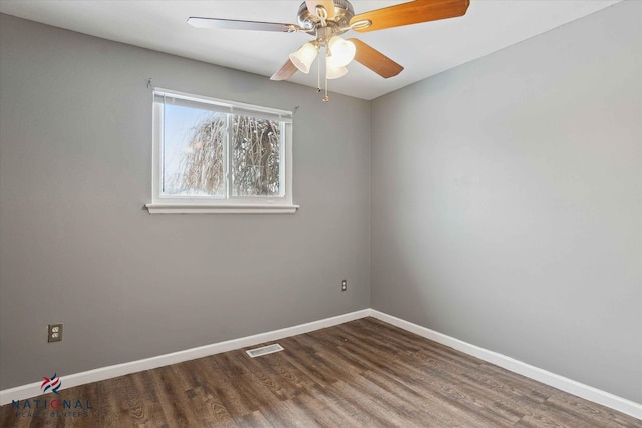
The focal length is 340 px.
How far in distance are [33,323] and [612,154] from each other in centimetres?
374

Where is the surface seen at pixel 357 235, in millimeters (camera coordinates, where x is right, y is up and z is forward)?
(399, -230, 3719)

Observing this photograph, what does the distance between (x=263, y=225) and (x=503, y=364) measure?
2218mm

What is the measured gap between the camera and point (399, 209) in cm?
344

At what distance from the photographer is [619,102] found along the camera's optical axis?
2.02 m

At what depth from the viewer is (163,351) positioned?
260 cm

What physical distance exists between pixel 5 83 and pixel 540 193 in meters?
3.54

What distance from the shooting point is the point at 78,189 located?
7.59ft

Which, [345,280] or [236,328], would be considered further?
[345,280]

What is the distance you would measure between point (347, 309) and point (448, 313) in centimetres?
108

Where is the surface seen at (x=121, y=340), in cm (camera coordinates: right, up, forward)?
(-143, -91, 244)

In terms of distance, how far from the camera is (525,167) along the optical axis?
245cm

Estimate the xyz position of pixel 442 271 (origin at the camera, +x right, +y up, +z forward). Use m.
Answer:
(1.08, -0.51, 3.03)

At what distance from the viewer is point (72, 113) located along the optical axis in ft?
7.52

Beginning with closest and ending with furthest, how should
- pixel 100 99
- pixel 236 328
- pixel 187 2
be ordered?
pixel 187 2, pixel 100 99, pixel 236 328

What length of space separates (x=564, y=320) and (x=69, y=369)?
10.8 ft

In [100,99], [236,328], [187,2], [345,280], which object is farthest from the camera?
[345,280]

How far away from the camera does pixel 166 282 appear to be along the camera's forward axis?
2.62 metres

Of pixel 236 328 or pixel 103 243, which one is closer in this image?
pixel 103 243

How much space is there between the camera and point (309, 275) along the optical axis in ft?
11.0

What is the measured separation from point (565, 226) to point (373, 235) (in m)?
1.84

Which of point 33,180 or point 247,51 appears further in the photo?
point 247,51

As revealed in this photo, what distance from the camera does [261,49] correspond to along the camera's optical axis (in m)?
2.57
